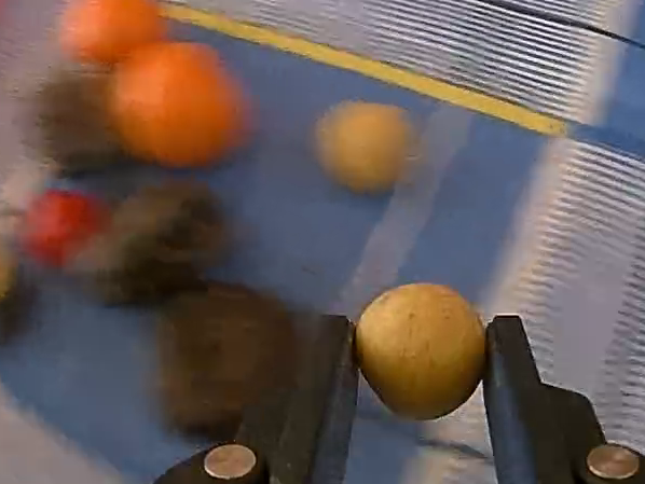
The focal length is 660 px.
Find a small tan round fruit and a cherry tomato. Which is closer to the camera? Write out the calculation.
Small tan round fruit: pixel (417, 336), depth ≈ 10.8 cm
Cherry tomato: pixel (64, 220), depth ≈ 18.6 cm
Comparison: 10.8 < 18.6
Closer: small tan round fruit
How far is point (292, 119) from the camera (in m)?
0.230
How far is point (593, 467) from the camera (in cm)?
7.5
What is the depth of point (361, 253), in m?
0.201
